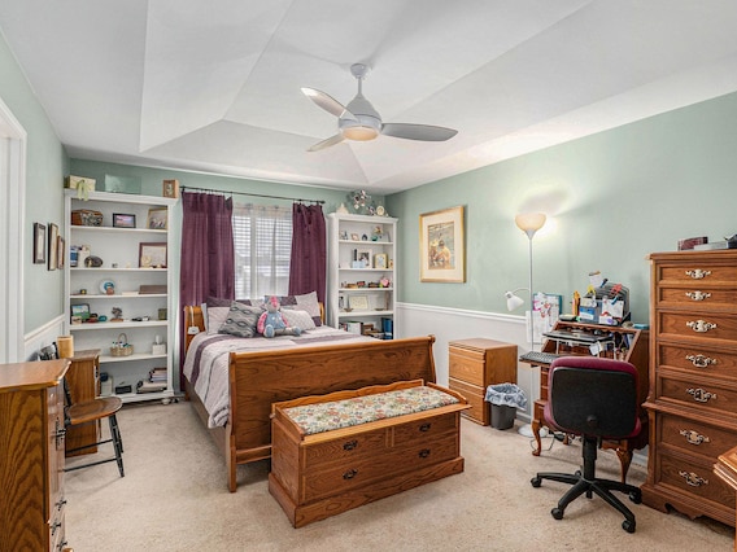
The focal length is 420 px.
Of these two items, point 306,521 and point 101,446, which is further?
point 101,446

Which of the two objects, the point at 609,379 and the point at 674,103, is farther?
the point at 674,103

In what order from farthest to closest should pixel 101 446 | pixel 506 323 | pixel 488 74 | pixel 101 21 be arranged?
pixel 506 323, pixel 101 446, pixel 488 74, pixel 101 21

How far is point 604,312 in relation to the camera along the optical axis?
10.4 ft

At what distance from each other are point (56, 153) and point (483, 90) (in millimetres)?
3627

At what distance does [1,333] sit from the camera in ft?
8.10

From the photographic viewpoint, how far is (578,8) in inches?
86.6

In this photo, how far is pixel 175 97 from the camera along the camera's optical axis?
3.24m

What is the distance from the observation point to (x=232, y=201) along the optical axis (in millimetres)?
5094

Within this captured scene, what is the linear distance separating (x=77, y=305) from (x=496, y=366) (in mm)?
4247

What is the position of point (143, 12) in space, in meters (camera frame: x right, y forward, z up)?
(-1.12, 2.10, 1.31)

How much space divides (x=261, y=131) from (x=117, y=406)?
2732 millimetres

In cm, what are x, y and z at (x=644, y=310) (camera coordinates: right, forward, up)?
(207, 315, -26)

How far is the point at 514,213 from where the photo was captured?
14.0 ft

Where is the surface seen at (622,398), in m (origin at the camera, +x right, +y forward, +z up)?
(1.40, 2.31, -0.68)

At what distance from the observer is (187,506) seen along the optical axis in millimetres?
2546

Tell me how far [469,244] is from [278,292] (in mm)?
2433

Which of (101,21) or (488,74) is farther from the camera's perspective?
(488,74)

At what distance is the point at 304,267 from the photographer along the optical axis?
17.9 feet

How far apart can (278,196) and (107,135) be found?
2.04 m

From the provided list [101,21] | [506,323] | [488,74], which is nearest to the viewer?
[101,21]

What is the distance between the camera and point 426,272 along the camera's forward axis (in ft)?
18.0

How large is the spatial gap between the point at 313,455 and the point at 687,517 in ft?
7.09
